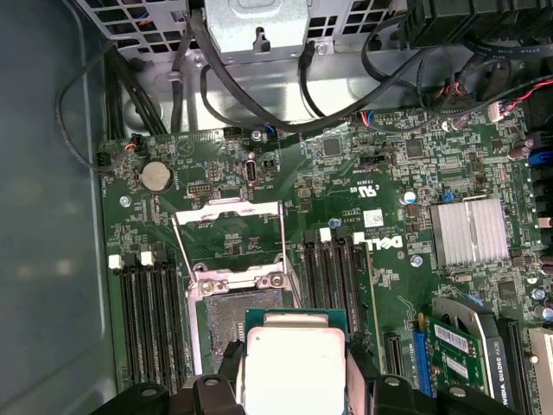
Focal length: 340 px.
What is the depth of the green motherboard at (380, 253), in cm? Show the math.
Actual span: about 29.7 cm
Edges: (110, 271), (539, 243)
Span in the image = sqrt((539 - 110)^2 + (271 - 243)^2) = 430 px
Distance from the camera = focal length * actual span / span in the image = 340 * 29.7 / 430 = 23.5 cm
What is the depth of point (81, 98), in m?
0.227
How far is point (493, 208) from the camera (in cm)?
23.1
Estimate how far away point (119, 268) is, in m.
0.219
